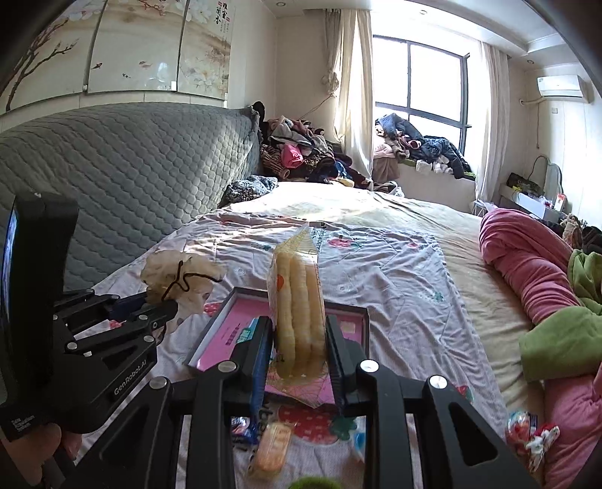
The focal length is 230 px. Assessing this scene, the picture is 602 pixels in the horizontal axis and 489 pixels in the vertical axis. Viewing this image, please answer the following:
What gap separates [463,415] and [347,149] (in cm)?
254.2

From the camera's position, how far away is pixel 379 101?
8.286ft

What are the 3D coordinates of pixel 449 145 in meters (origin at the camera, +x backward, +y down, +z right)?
(-2.170, -1.474, 1.896)

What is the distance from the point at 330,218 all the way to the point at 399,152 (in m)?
1.932

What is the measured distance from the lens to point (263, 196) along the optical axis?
1.300 m

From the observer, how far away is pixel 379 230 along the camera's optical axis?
89.2cm

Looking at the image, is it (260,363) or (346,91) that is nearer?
(260,363)

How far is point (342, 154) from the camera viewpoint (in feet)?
6.768

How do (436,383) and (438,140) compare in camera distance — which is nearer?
(436,383)

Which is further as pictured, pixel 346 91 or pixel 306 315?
pixel 346 91

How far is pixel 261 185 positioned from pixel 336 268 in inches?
35.92

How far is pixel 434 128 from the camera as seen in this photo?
247.1 cm

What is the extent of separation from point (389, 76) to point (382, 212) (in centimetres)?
276.7

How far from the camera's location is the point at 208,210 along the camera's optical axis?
1.127 metres

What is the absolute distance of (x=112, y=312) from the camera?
0.134m

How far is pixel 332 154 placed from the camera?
197.2cm

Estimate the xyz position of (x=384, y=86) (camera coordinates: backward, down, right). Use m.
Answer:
(-2.387, -2.486, 1.203)

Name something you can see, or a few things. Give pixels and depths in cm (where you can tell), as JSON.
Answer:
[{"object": "orange snack packet", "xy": [271, 448], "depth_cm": 23.1}, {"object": "small toy", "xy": [534, 436]}, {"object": "tray", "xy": [222, 316], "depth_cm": 46.6}]
